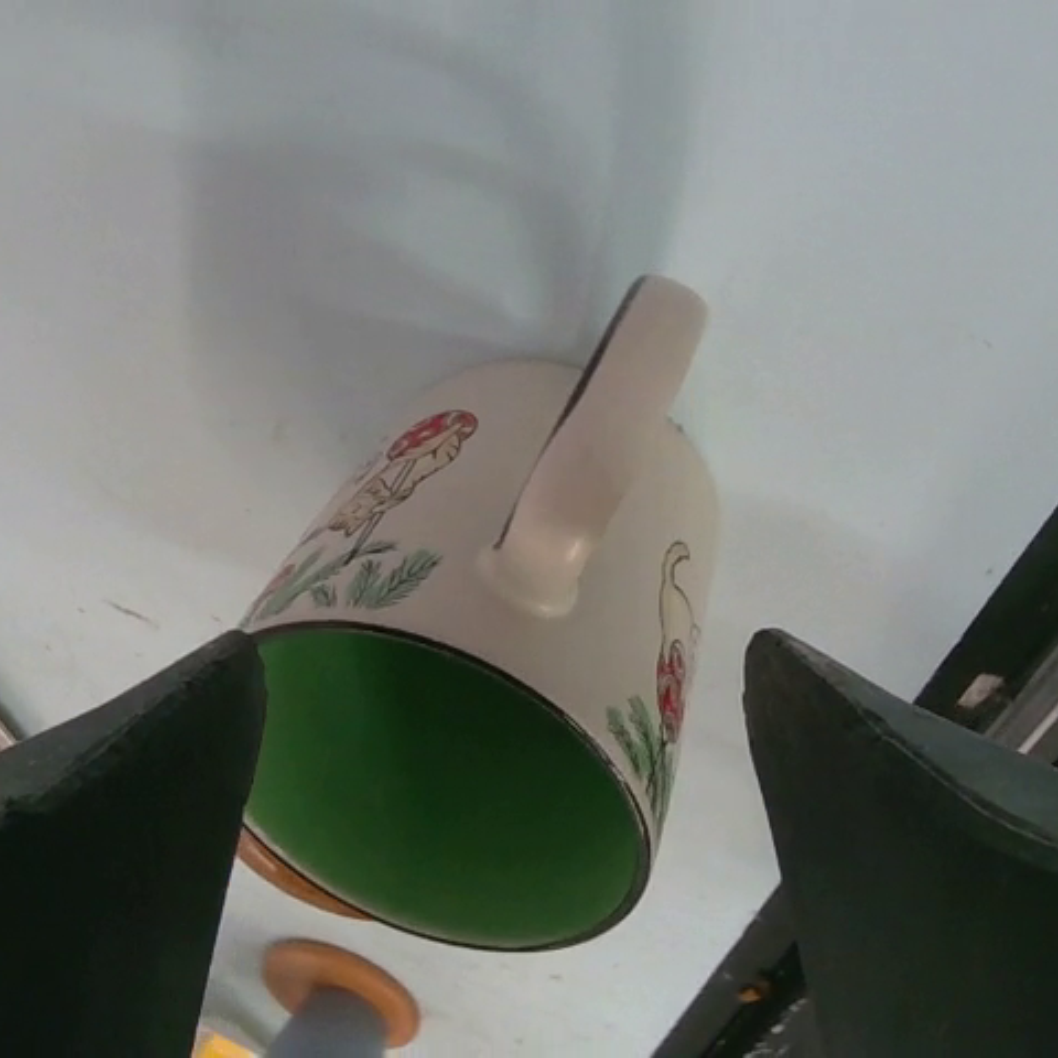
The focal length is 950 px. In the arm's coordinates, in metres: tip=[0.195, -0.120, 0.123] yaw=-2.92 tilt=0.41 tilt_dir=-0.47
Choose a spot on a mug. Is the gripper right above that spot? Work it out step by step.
Mug: pixel (472, 618)
Spot straight below the gripper: (542, 557)
Error right in the picture ≈ -0.010 m
Error up in the picture ≈ -0.009 m
Picture right, in the arm's axes = (cos(yaw), sin(yaw)) = (cos(-2.92), sin(-2.92)) = (-0.976, -0.220)
Picture up, in the arm's axes = (-sin(yaw), cos(yaw)) = (0.220, -0.976)
Move = error right * picture right + error up * picture up = -0.010 * (-0.976, -0.220) + (-0.009) * (0.220, -0.976) = (0.008, 0.011) m
New position = tip + move = (0.195, -0.120) + (0.008, 0.011) = (0.203, -0.109) m
Distance to move = sqrt(0.008^2 + 0.011^2) = 0.014 m
Lined up (within 0.02 m)? 0.014 < 0.02, so yes
